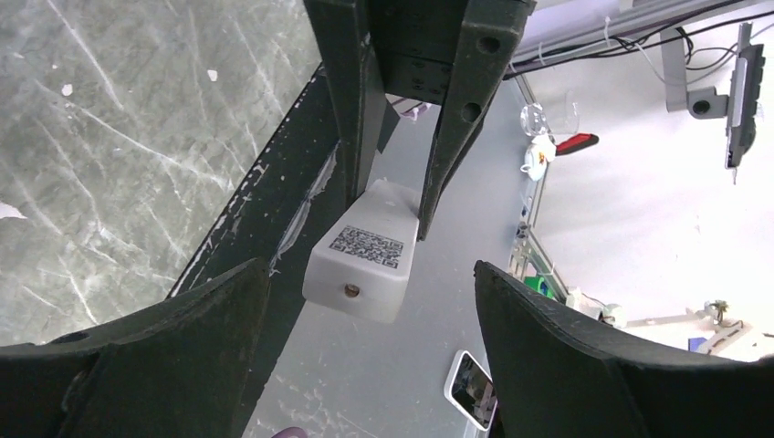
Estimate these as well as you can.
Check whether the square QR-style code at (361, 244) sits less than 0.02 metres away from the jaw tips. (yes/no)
Yes.
